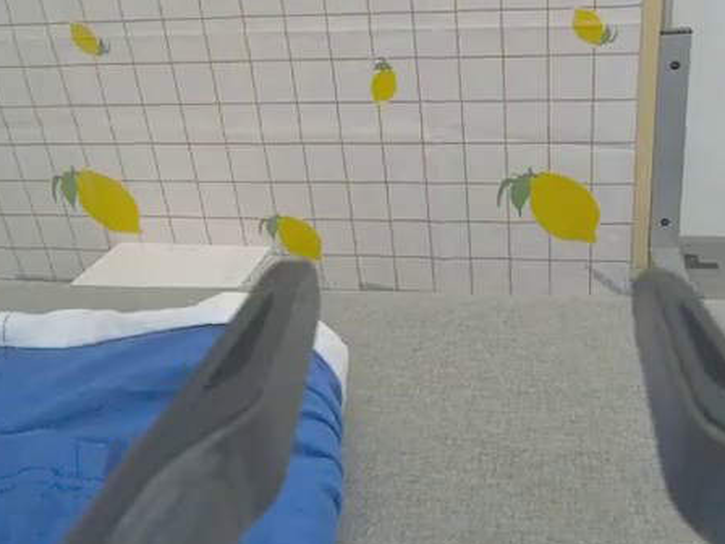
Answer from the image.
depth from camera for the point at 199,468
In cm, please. 7.9 centimeters.
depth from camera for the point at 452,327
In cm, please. 41.9 centimeters.
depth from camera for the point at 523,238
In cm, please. 94.0 centimeters.
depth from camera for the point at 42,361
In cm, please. 33.3 centimeters.
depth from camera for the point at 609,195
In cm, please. 88.5 centimeters.
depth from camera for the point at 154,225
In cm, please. 107.6 centimeters.
